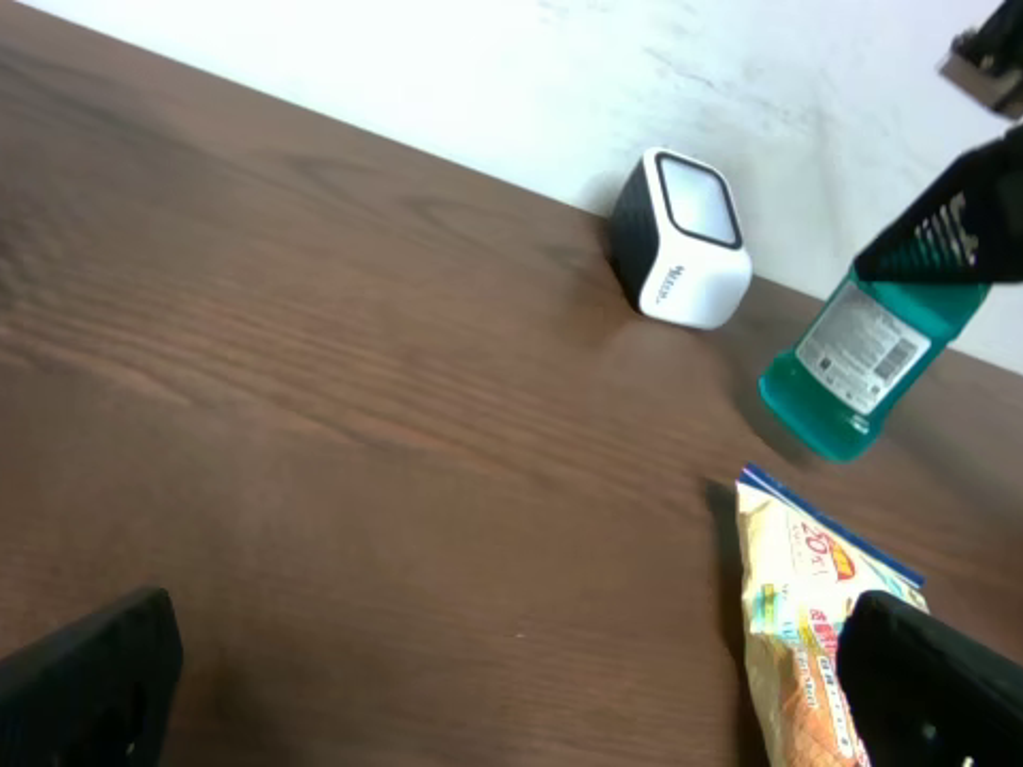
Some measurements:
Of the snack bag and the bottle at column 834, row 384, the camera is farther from the bottle.
